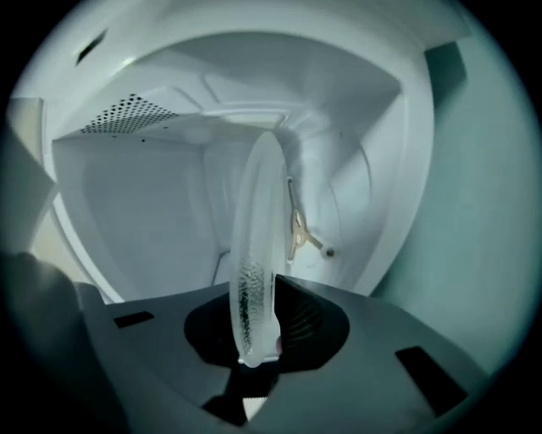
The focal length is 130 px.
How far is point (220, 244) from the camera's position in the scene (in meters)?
0.35

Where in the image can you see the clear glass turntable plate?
[256, 247]

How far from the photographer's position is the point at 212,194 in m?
0.31

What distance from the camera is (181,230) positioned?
0.690ft

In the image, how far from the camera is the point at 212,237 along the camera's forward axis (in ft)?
1.05

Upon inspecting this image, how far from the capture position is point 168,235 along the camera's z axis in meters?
0.17

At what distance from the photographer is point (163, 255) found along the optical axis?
0.15 meters

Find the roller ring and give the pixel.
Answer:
(298, 233)

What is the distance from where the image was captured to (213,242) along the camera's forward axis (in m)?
0.33

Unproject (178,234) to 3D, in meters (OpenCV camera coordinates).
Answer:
(-0.161, 0.034, 0.193)

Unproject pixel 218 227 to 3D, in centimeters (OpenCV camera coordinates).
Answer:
(-14.8, 3.6, 34.1)

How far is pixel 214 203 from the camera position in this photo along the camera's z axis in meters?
0.32
